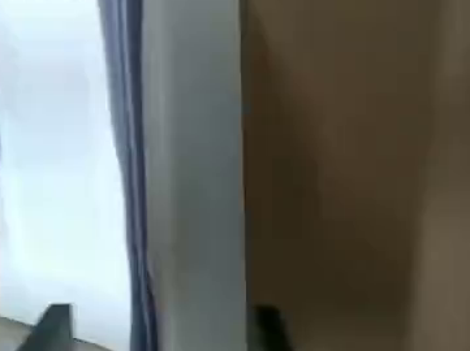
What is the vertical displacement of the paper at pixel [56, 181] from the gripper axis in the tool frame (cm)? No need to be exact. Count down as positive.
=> -2
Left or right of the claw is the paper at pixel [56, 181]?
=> left
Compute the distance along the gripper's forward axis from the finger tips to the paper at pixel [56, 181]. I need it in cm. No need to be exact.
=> 16
